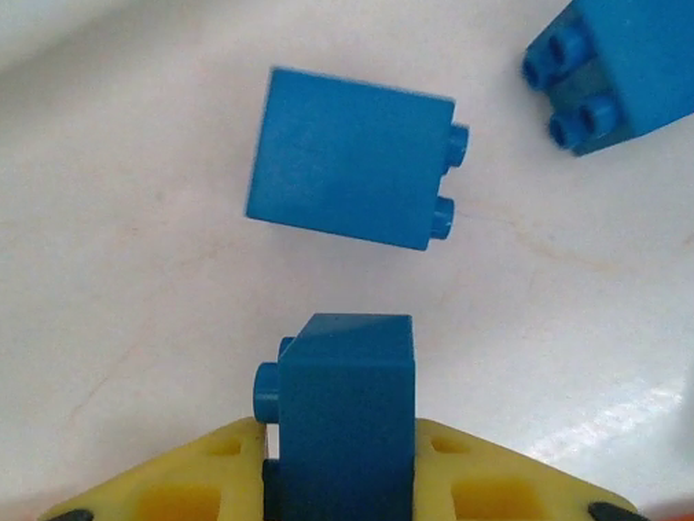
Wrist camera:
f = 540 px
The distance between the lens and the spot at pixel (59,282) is 5.6in.
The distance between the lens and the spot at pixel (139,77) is 5.5in.
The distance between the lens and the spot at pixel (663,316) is 5.6in.
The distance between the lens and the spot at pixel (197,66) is 5.5in.
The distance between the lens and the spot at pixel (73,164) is 5.5in.
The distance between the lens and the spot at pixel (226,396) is 5.7in.
